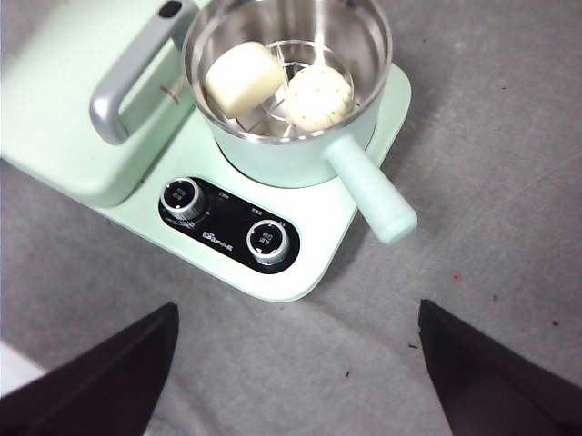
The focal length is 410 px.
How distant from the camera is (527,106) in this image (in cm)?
43.5

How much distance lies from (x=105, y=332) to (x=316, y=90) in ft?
0.955

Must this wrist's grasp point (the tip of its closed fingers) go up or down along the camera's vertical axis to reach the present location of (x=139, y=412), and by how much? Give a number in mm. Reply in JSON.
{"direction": "down", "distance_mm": 18}

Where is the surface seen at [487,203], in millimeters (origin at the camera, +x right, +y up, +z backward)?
(185, 13, -402)

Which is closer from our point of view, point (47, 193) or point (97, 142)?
point (97, 142)

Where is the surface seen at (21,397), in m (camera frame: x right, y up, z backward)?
(-0.050, -0.033, -0.074)

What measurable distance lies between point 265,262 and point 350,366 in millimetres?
123

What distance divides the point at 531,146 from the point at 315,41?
0.245 metres

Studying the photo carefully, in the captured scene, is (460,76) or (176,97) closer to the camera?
(176,97)

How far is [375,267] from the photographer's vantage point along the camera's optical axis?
0.389 meters

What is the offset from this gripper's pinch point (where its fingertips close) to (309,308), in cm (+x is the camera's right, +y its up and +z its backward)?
(1.0, -5.5, -25.7)

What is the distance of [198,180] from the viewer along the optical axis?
36.8cm

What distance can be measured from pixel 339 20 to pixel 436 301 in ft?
0.841

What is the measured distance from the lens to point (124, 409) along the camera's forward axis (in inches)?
3.61

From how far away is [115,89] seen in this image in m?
0.326

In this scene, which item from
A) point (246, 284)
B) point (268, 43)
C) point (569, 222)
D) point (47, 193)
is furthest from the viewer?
point (47, 193)

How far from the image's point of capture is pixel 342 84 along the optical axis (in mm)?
317

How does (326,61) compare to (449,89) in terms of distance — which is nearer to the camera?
(326,61)

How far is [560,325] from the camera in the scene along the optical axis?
360 millimetres

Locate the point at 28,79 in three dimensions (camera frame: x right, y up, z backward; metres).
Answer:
(-0.248, 0.126, -0.378)

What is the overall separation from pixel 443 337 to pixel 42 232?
1.443 feet

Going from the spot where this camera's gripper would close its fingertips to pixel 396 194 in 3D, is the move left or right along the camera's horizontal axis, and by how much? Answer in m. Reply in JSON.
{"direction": "right", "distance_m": 0.067}

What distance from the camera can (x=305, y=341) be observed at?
0.370 m

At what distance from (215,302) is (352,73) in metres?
0.240

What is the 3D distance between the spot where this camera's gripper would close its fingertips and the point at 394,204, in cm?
17.4

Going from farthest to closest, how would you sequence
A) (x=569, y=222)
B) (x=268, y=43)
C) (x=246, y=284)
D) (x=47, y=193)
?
1. (x=47, y=193)
2. (x=569, y=222)
3. (x=268, y=43)
4. (x=246, y=284)

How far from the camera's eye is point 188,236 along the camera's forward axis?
1.156ft
